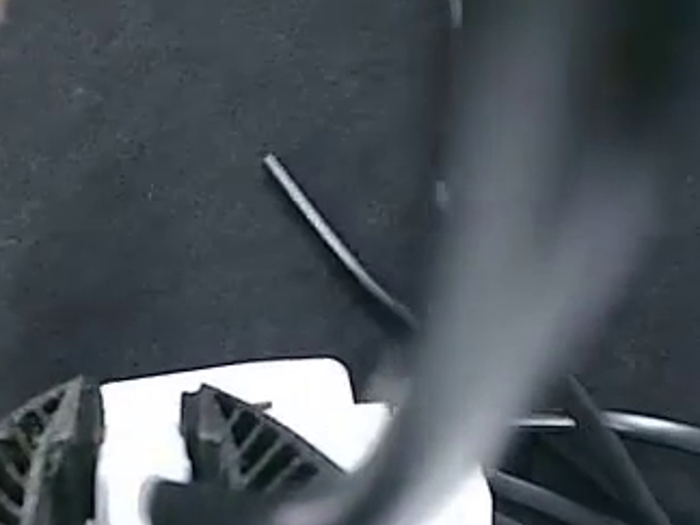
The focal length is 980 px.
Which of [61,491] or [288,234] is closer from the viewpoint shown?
[61,491]

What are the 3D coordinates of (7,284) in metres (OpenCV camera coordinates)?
(-0.074, 0.005, 0.207)

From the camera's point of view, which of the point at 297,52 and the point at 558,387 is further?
the point at 297,52

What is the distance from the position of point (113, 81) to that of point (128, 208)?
0.033 m

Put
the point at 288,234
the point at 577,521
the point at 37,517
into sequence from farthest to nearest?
the point at 288,234 → the point at 577,521 → the point at 37,517

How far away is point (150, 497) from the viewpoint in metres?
0.118

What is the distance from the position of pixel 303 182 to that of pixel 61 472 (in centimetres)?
11.5

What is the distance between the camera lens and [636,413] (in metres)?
0.198

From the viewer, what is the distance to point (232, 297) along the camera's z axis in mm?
205

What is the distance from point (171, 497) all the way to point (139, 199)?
0.112 meters

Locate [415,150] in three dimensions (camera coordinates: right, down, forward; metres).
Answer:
(0.014, -0.024, 0.217)

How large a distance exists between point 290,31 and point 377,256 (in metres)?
0.059

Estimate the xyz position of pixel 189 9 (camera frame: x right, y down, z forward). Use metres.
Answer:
(-0.038, -0.060, 0.230)

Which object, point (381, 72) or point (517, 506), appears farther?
point (381, 72)

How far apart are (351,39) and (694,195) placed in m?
0.080

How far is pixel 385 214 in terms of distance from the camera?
212mm

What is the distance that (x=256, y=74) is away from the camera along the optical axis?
22.4 centimetres

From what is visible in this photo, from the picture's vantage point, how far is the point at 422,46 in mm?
226

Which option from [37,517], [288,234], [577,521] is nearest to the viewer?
[37,517]

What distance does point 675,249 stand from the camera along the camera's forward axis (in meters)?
0.210

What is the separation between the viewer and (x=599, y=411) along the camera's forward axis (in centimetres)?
19.8

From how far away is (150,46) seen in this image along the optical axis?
0.227 metres

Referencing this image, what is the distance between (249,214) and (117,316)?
36 mm
